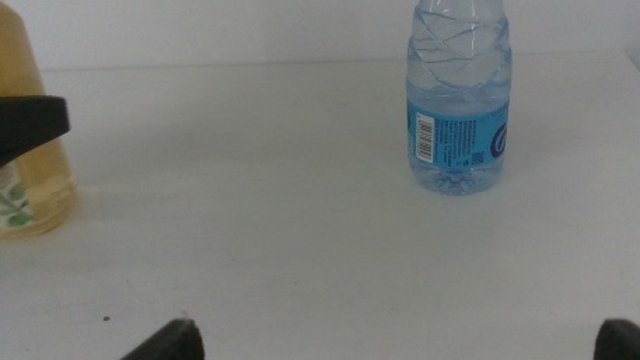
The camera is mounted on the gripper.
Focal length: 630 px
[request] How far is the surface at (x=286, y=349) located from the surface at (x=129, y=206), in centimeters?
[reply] 17.6 centimeters.
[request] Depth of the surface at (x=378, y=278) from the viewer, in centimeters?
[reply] 36.1 centimeters.
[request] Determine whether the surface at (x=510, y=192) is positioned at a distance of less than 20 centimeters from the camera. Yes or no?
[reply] No.
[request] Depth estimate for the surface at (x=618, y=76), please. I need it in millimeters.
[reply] 553 millimeters.
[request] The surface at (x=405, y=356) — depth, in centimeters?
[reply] 31.1 centimeters.
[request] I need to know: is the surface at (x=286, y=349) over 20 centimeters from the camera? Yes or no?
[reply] Yes.
